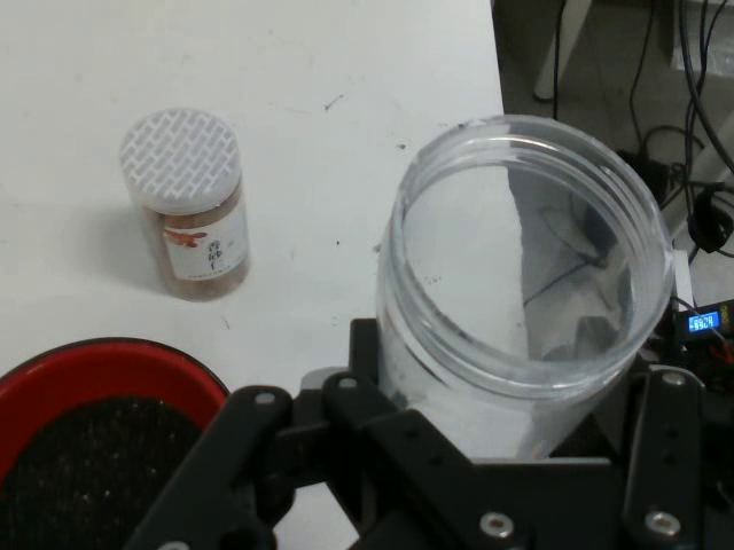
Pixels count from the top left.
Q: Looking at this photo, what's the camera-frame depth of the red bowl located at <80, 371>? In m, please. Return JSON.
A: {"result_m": 0.388}
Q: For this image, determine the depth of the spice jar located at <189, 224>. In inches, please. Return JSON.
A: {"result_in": 15.3}
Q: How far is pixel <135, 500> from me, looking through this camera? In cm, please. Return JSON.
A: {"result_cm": 37.1}
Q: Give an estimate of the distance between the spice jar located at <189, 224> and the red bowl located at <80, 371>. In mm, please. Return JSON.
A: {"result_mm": 102}
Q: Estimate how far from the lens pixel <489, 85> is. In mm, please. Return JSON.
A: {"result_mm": 600}
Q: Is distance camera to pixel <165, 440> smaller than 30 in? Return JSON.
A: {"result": true}
